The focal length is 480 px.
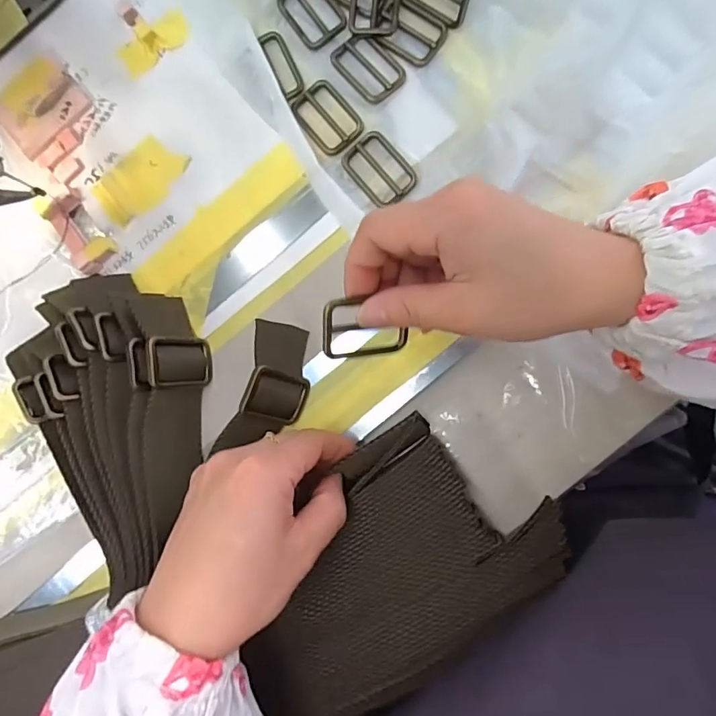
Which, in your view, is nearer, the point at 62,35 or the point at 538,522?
the point at 538,522

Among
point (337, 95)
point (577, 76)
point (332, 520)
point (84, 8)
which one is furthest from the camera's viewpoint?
point (84, 8)

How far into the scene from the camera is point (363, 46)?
29.2 centimetres

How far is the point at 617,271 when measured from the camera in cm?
17.8

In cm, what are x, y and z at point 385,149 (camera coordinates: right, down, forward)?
(1.7, -12.4, 28.6)

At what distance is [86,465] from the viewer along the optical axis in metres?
0.267

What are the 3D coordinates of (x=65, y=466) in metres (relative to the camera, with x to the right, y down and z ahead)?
(-0.166, 0.062, 0.273)

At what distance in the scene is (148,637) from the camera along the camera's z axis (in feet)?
0.592

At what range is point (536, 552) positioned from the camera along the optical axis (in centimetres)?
24.1

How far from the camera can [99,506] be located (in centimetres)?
26.1

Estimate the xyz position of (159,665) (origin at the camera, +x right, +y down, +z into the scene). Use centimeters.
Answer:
(-7.3, 11.3, 17.5)

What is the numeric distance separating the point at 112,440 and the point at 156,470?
0.029 m

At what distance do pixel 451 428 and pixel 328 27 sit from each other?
0.255m

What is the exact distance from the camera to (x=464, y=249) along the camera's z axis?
0.184m

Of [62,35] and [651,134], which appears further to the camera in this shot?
[62,35]

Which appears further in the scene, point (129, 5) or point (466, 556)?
point (129, 5)

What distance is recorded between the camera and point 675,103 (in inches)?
9.93

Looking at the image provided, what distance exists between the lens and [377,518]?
0.250 metres

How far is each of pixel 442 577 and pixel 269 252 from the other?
0.691ft

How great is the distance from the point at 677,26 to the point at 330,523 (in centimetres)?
29.9

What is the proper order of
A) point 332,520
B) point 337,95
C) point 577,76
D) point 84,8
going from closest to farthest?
1. point 332,520
2. point 577,76
3. point 337,95
4. point 84,8

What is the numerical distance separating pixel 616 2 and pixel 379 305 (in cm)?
20.2

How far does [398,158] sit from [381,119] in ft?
0.090
